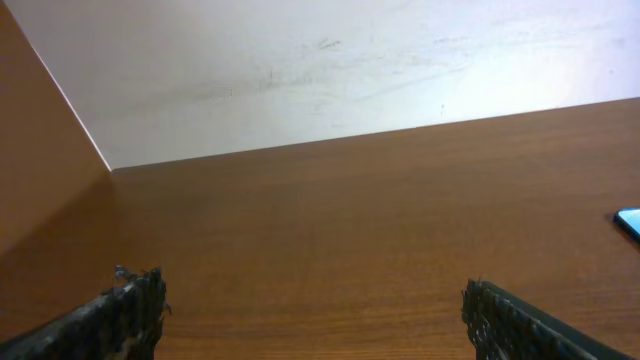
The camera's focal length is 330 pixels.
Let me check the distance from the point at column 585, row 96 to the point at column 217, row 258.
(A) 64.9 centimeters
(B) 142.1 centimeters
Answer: A
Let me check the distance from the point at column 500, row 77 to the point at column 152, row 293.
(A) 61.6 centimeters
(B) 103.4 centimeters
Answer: A
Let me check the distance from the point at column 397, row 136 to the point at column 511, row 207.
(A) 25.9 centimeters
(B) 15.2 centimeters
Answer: A
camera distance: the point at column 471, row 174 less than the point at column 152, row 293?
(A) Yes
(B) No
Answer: B
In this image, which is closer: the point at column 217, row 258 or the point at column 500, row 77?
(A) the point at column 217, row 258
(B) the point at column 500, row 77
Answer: A
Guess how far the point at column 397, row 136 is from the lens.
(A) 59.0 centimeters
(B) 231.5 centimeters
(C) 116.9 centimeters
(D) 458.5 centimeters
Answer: A
